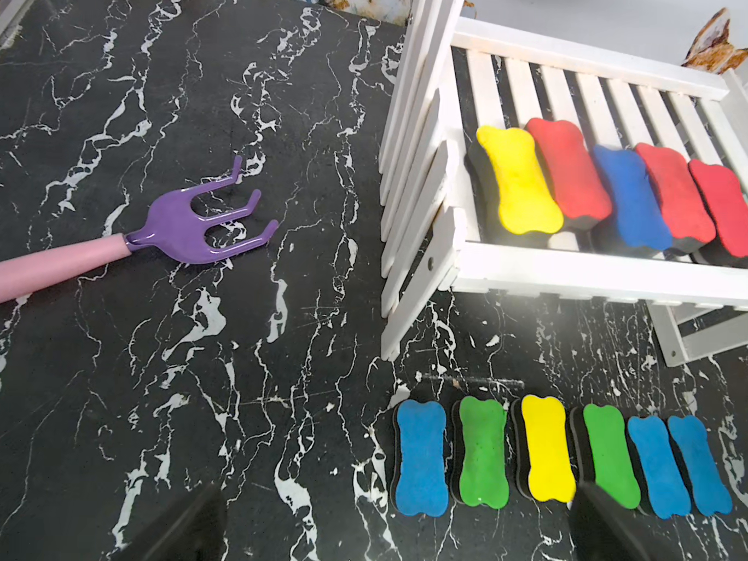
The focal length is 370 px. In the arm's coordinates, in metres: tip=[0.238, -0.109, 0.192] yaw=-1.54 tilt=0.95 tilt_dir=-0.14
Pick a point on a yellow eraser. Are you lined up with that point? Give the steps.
Yellow eraser: pixel (529, 211)
Where the gripper would land if lowered straight down: (339, 494)
Offset right in the picture ≈ 0.078 m
Offset up in the picture ≈ 0.126 m
Picture right, in the arm's axes = (cos(yaw), sin(yaw)) = (cos(-1.54), sin(-1.54)) = (0.031, -1.000)
Picture up, in the arm's axes = (-sin(yaw), cos(yaw)) = (1.000, 0.031)
Move = offset right × picture right + offset up × picture up = 0.078 × (0.031, -1.000) + 0.126 × (1.000, 0.031) = (0.128, -0.074) m
Goal = tip + move = (0.238, -0.109) + (0.128, -0.074) = (0.366, -0.183) m
Length of the move = √(0.128² + (-0.074)²) = 0.148 m
Lined up (within 0.02 m)? 0.148 ≥ 0.02, so no
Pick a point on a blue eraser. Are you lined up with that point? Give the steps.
Blue eraser: pixel (712, 496)
Where the gripper would land if lowered straight down: (339, 494)
Offset right in the picture ≈ 0.296 m
Offset up in the picture ≈ -0.003 m
Picture right, in the arm's axes = (cos(yaw), sin(yaw)) = (cos(-1.54), sin(-1.54)) = (0.031, -1.000)
Picture up, in the arm's axes = (-sin(yaw), cos(yaw)) = (1.000, 0.031)
Move = offset right × picture right + offset up × picture up = 0.296 × (0.031, -1.000) + (-0.003) × (1.000, 0.031) = (0.006, -0.296) m
Goal = tip + move = (0.238, -0.109) + (0.006, -0.296) = (0.244, -0.405) m
Length of the move = √(0.006² + (-0.296)²) = 0.296 m
Lined up (within 0.02 m)? 0.296 ≥ 0.02, so no
